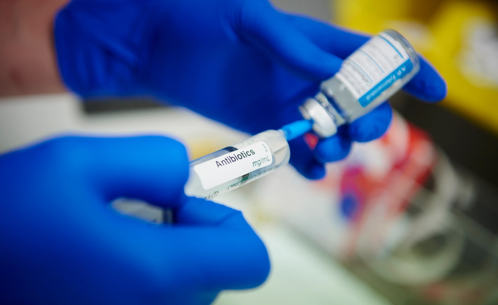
1. The white label on syringe @ [233, 164]: how wide? No need to be exact. Reply in plain English.
The span of the white label on syringe @ [233, 164] from edge to edge is 1 cm.
2. Bigger object, the medication vial or the white label on syringe @ [233, 164]? answer pls
Reply in plain English.
Size-wise, of the medication vial and the white label on syringe @ [233, 164], the bigger one is the medication vial.
3. How long do you think the vial metal cap is? No need to be exact. Reply in plain English.
The physical length of the vial metal cap comes to roughly 2 cm.
4. Depth-wise, the vial metal cap or the white label on syringe @ [233, 164]: which comes first? Reply in plain English.
Depth-wise, of the vial metal cap and the white label on syringe @ [233, 164], the nearer is the white label on syringe.
